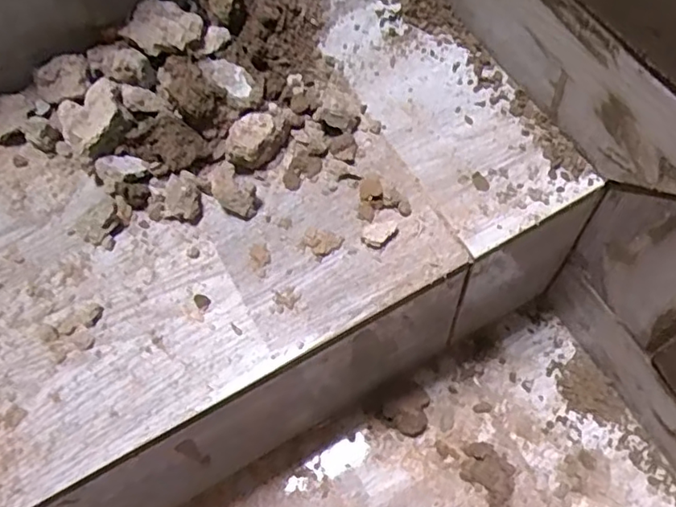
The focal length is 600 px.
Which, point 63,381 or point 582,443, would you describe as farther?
point 582,443

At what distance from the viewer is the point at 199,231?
0.361 metres

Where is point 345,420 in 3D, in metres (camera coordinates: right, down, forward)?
(0.006, 0.137, 0.491)

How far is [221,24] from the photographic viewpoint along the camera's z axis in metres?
0.399

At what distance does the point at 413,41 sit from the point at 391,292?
18.3cm

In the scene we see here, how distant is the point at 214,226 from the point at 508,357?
0.276 metres

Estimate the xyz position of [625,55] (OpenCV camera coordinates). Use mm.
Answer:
(139, -96, 288)

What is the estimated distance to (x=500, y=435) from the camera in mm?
476

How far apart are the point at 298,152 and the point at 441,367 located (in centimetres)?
22.9

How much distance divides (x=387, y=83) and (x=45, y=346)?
260 millimetres

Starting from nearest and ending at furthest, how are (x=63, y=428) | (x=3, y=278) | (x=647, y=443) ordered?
(x=63, y=428)
(x=3, y=278)
(x=647, y=443)

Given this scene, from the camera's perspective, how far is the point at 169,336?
0.335 meters

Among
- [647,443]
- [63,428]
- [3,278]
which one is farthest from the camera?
[647,443]

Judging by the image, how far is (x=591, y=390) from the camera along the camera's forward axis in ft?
1.577

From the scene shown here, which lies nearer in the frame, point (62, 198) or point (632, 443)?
point (62, 198)

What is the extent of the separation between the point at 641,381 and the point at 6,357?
0.417 metres

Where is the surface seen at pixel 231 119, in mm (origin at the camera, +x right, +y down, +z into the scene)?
(-64, -81, 369)

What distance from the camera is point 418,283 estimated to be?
335 millimetres

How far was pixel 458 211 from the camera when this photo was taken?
1.152 feet

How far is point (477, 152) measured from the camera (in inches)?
14.48

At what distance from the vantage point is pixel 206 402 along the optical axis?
0.318m

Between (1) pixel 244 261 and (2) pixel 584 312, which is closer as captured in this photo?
(1) pixel 244 261

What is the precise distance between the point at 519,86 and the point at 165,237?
24.0cm
